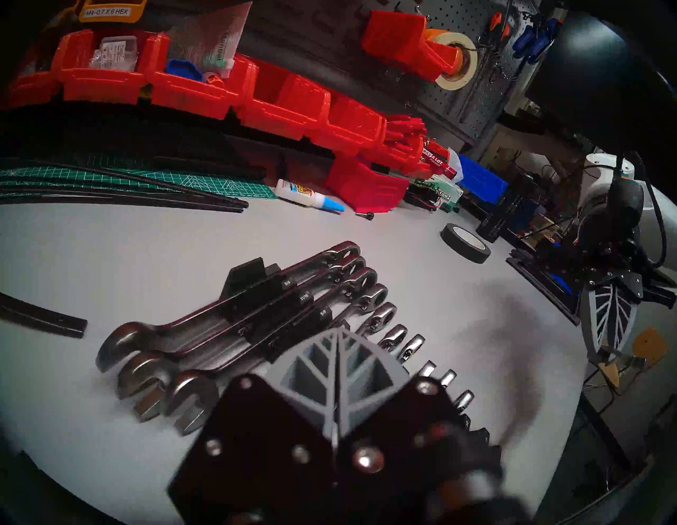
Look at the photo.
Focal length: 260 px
the surface at (313, 49) distance to camera (mm) = 411
Distance (the surface at (268, 239), the surface at (313, 49)) (mm) = 380
viewer distance to the surface at (268, 239) (mm) = 279
straight-line distance the surface at (494, 155) to the surface at (238, 61) (mm) = 1166
the surface at (208, 342) distance from lens (mm) = 140
farther from lens, the surface at (456, 163) or the surface at (395, 295) = surface at (456, 163)
farther one between the surface at (494, 155) and the surface at (238, 61) = surface at (494, 155)
